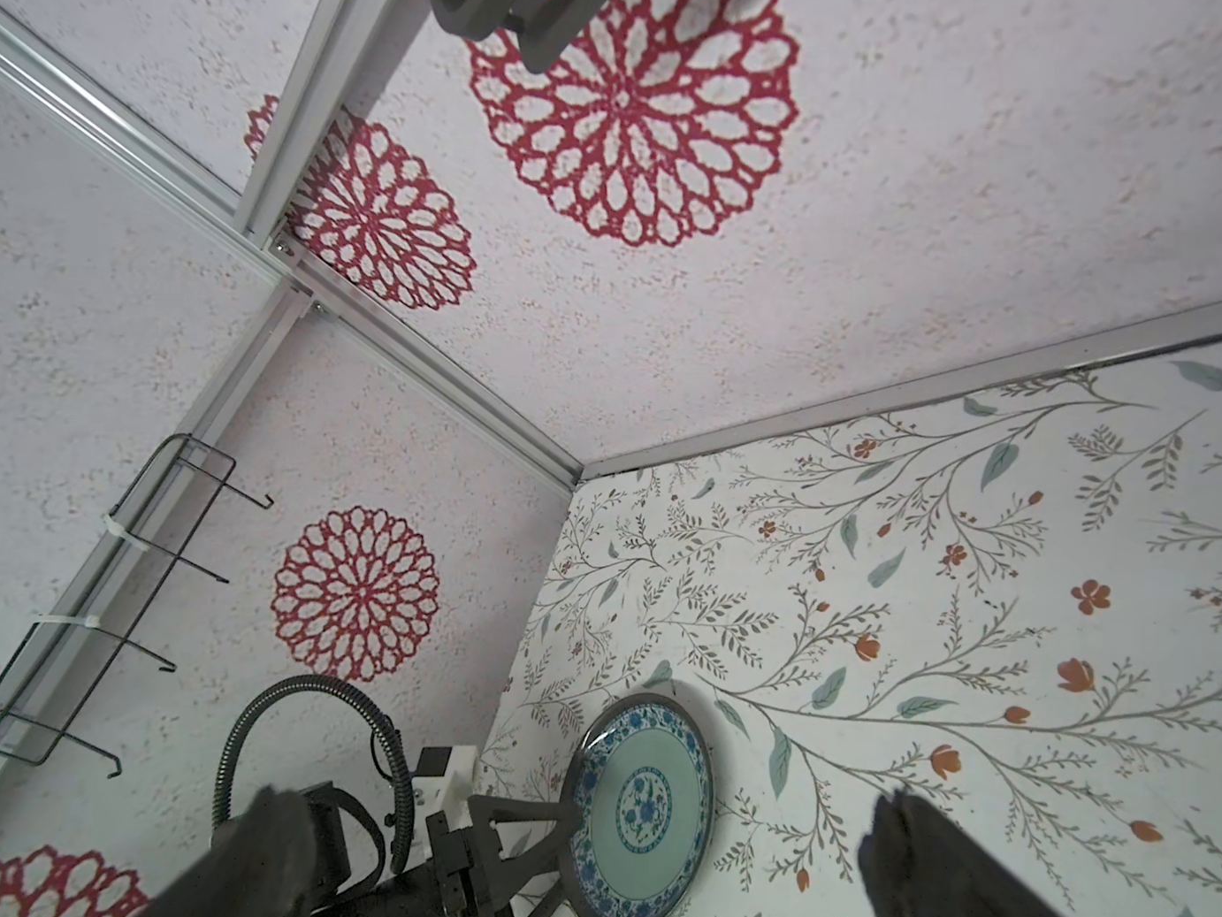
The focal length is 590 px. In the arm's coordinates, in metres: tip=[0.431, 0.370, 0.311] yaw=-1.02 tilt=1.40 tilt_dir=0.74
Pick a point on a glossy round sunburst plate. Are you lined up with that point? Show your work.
Glossy round sunburst plate: pixel (639, 776)
Where the gripper would land if lowered straight down: below the image
Gap right in the image ≈ -0.225 m
Gap up in the image ≈ 0.165 m
Image right, in the arm's axes = (cos(yaw), sin(yaw)) = (cos(-1.02), sin(-1.02)) = (0.523, -0.852)
Image up, in the arm's axes = (-sin(yaw), cos(yaw)) = (0.852, 0.523)
Move = gap right × image right + gap up × image up = -0.225 × (0.523, -0.852) + 0.165 × (0.852, 0.523) = (0.023, 0.278) m
New position = tip + move = (0.431, 0.370) + (0.023, 0.278) = (0.454, 0.648) m
Length of the move = √(0.023² + 0.278²) = 0.279 m
Lined up (within 0.02 m)? 0.279 ≥ 0.02, so no
